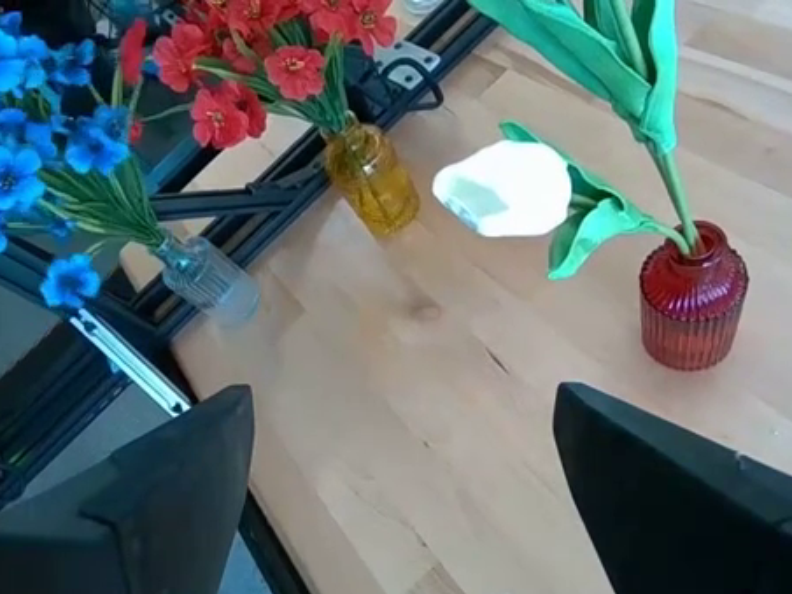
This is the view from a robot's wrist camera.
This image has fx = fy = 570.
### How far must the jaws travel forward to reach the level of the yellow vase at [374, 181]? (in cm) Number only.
42.7

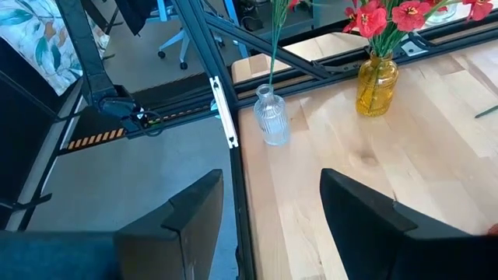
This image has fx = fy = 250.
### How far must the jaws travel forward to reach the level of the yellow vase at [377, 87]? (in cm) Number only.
35.0

